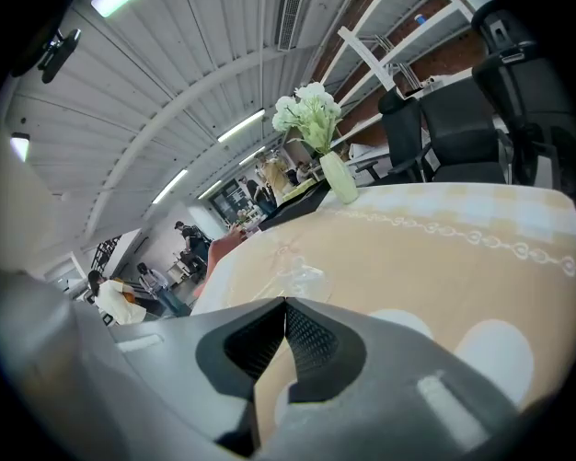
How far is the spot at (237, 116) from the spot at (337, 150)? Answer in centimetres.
241.8 cm
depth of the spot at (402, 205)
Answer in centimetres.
18.5 cm
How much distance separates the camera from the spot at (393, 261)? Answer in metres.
0.126 m
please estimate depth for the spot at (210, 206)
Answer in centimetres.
468.1 cm
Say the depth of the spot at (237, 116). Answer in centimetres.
259.1 cm
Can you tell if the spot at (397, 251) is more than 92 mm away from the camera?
yep
